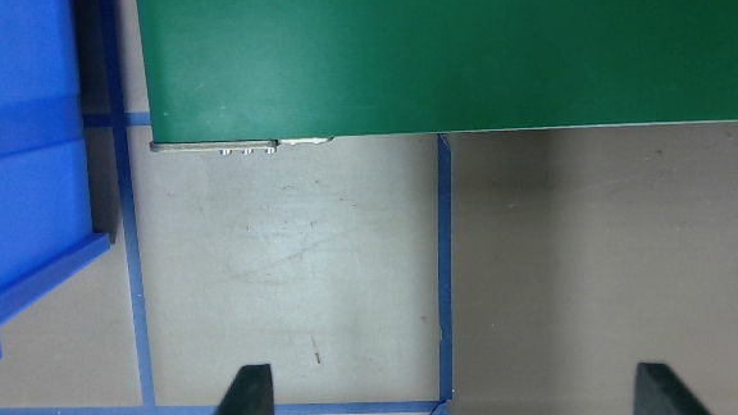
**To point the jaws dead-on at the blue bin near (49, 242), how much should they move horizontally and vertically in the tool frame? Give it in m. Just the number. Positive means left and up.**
[+0.254, -0.021]

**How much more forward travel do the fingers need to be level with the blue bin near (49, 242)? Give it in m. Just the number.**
0.227

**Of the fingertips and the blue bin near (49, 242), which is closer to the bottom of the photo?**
the fingertips

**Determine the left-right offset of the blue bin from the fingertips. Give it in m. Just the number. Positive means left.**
+0.254

